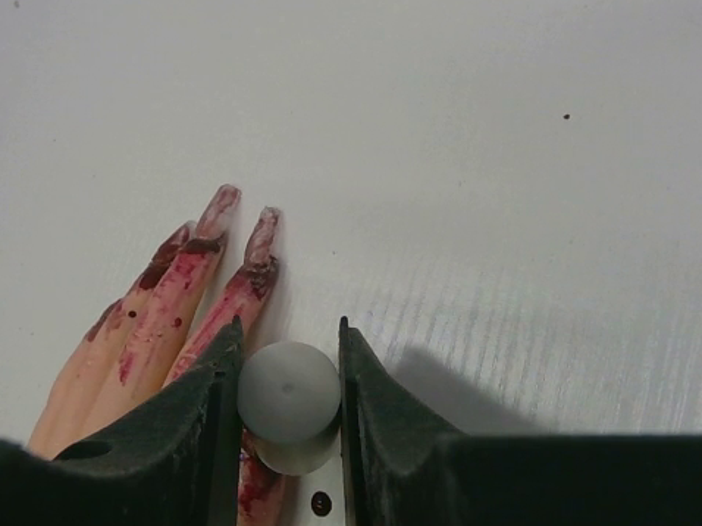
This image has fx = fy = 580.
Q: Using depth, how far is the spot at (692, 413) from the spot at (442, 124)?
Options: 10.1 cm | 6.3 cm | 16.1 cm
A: 10.1 cm
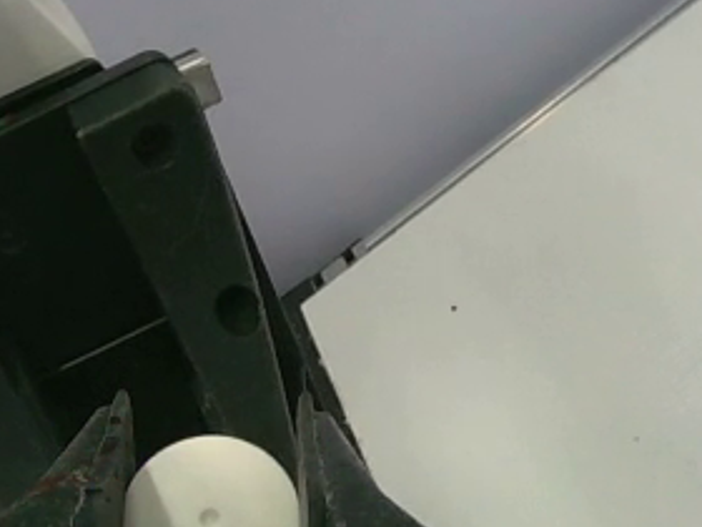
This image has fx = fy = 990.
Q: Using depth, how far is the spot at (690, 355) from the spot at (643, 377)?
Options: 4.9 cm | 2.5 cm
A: 2.5 cm
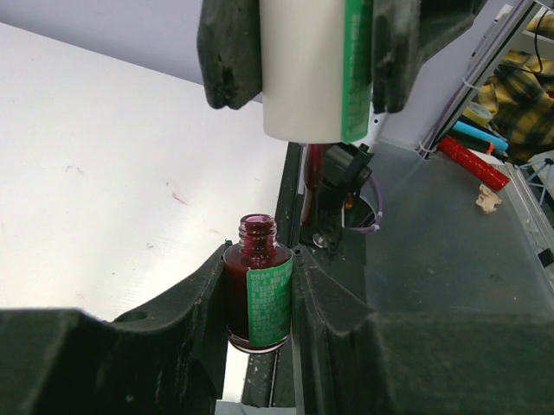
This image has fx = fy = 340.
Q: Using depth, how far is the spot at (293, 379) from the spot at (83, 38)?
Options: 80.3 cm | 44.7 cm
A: 80.3 cm
